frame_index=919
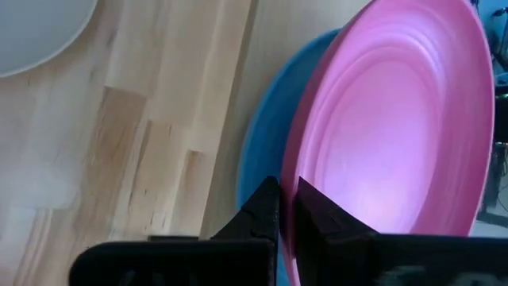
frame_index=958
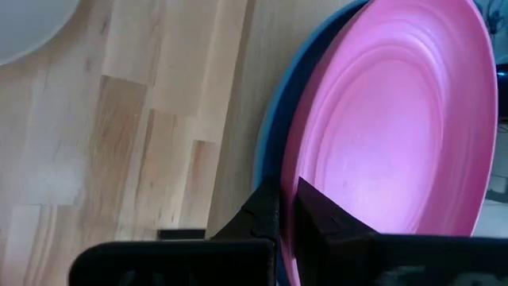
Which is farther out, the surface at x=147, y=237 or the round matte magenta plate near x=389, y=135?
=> Probably the surface at x=147, y=237.
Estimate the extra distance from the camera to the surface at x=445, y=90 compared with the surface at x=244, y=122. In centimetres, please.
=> Around 3.9 cm, I think.
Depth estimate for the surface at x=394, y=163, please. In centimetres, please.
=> Depth: 16.5 cm.
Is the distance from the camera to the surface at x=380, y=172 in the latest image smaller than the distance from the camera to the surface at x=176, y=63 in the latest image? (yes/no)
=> Yes.
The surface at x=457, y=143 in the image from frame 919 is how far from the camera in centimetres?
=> About 18.6 cm.
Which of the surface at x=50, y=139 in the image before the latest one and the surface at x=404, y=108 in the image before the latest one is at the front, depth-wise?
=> It's the surface at x=404, y=108 in the image before the latest one.
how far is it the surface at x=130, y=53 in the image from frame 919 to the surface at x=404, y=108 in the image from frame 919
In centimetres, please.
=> 24.5 cm
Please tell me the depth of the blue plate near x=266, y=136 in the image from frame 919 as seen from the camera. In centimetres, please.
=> Looks like 13.7 cm.
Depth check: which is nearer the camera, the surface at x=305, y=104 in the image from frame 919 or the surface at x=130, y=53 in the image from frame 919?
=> Pretty sure it's the surface at x=305, y=104 in the image from frame 919.
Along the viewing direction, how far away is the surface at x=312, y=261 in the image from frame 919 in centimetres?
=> Its depth is about 6.9 cm.
